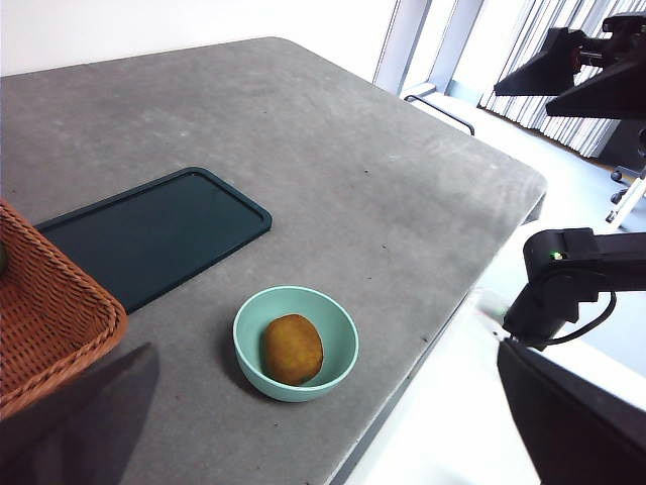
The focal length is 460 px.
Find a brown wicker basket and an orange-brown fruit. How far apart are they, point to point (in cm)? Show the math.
Brown wicker basket: pixel (39, 303), depth ≈ 42.6 cm
Orange-brown fruit: pixel (293, 349), depth ≈ 43.6 cm
Difference in the image plane ≈ 23.7 cm
Depth difference = 43.6 - 42.6 = 1.0 cm
Total distance = √(difference in the image plane² + depth difference²) = √(23.7² + 1.0²) = 23.7 cm
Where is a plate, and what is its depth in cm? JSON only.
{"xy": [151, 237], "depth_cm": 55.2}
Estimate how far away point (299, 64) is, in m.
1.095
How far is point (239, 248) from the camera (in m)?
0.580
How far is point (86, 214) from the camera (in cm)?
55.4
